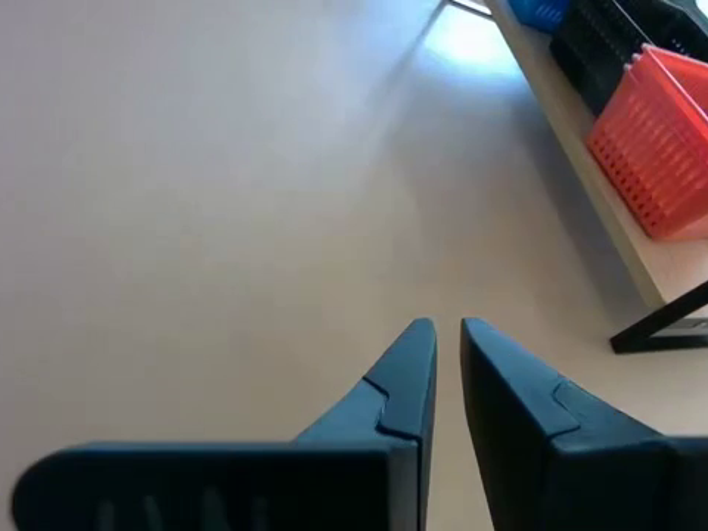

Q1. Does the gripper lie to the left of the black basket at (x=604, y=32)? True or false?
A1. true

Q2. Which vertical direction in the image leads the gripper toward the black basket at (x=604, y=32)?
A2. up

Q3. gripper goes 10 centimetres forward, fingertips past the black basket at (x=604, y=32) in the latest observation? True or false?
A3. false

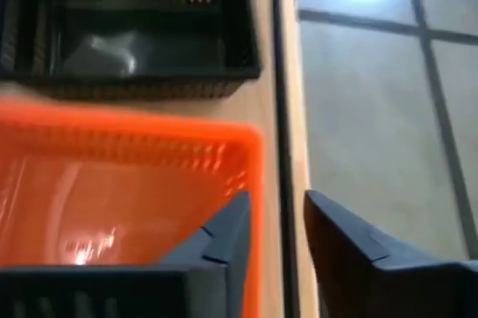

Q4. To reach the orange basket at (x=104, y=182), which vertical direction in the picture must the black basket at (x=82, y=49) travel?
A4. down

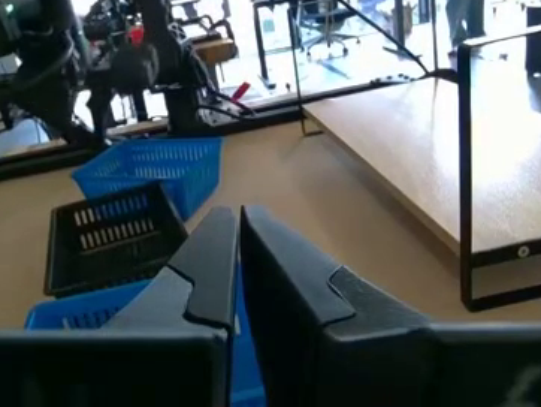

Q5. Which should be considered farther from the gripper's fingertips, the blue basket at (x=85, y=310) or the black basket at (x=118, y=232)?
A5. the black basket

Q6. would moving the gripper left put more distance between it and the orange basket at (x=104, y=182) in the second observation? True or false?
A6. false

